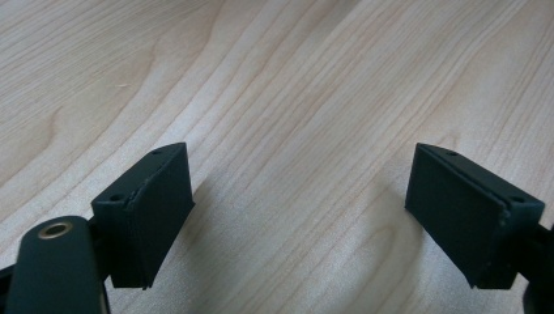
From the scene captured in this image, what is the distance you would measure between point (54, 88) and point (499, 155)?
0.192 meters

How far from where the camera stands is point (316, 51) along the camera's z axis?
0.448 ft

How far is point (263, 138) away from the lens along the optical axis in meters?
0.116

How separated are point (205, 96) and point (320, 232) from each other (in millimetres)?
75

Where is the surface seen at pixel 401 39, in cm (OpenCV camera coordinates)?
(6.3, -5.8, 14.1)

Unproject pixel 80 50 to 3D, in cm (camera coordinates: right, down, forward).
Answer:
(-9.5, -5.1, 13.6)

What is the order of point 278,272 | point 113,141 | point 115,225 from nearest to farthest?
point 115,225
point 278,272
point 113,141

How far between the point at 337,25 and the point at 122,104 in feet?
0.362

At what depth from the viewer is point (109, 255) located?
0.064m

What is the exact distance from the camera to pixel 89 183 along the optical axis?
10.7 cm

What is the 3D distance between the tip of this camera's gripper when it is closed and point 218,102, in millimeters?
47

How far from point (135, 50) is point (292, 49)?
76 mm

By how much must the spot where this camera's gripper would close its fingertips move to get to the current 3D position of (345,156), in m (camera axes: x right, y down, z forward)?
(0.017, -0.007, 0.000)

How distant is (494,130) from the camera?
0.118m

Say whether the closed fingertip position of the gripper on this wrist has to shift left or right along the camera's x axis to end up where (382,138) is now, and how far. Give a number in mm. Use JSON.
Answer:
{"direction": "right", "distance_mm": 33}

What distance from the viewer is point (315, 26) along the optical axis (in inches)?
5.67

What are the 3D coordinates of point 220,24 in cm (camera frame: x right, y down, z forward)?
(-2.8, -6.7, 14.4)

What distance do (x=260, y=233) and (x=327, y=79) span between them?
7.5 cm

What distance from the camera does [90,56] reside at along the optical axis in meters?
0.134

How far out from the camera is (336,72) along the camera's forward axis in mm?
131

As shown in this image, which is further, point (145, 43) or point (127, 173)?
point (145, 43)

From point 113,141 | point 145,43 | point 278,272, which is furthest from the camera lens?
point 145,43

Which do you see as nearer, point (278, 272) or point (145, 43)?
point (278, 272)

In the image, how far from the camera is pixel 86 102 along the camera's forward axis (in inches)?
4.82

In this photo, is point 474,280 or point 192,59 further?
point 192,59

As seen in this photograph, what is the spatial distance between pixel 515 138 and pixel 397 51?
63 mm

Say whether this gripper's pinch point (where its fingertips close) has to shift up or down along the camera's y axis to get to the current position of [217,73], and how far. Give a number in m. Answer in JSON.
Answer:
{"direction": "up", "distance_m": 0.045}
